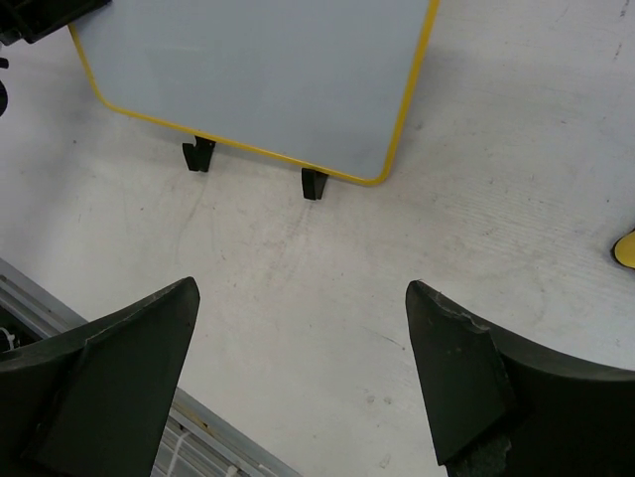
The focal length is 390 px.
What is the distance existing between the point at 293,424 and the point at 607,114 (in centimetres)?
37.7

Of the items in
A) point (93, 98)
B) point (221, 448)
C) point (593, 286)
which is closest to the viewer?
point (593, 286)

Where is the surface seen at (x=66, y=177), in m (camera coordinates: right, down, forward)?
(-0.351, -0.094, 0.538)

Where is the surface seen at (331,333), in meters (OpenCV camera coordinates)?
(0.013, 0.084, 0.368)

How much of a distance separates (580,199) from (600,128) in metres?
0.056

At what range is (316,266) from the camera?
37.9 centimetres

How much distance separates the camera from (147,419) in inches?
4.18

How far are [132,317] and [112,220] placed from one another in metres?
0.453

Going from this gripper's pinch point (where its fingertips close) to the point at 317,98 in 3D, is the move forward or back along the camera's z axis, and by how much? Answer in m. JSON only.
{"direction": "forward", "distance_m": 0.158}

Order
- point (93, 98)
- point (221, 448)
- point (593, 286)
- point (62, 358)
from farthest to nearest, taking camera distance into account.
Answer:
point (93, 98) > point (221, 448) > point (593, 286) > point (62, 358)

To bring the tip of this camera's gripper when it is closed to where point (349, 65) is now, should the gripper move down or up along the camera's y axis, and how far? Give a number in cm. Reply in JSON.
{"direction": "up", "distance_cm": 14.6}

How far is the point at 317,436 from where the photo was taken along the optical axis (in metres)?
0.365

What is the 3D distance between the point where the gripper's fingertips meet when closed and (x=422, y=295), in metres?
0.046

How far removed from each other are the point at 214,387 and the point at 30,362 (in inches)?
14.71

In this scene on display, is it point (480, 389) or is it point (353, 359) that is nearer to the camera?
point (480, 389)

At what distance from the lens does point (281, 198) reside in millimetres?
400

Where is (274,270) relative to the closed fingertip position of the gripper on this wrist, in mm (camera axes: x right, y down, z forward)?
(-38, 10, 248)

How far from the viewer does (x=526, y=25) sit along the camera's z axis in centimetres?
32.1

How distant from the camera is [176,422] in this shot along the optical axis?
0.436 m

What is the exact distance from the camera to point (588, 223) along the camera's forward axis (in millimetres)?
293

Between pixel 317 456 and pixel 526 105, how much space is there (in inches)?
14.17

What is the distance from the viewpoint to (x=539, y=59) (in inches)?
12.40

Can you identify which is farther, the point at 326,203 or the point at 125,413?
the point at 326,203

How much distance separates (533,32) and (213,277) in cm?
37.7

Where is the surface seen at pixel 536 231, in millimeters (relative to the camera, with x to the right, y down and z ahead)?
(174, -11, 307)

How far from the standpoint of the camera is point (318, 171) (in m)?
0.359

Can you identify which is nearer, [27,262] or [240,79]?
[240,79]
